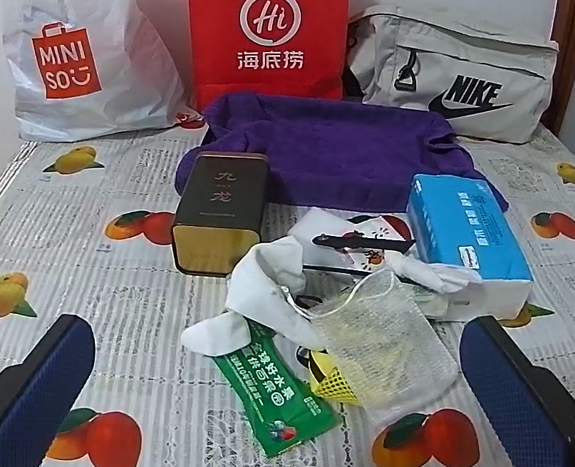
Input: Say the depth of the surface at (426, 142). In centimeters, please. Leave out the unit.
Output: 57.4
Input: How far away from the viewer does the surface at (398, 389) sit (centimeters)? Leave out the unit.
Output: 30.0
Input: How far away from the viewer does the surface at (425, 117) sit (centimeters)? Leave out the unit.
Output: 61.8
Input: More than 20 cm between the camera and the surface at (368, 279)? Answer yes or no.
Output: yes
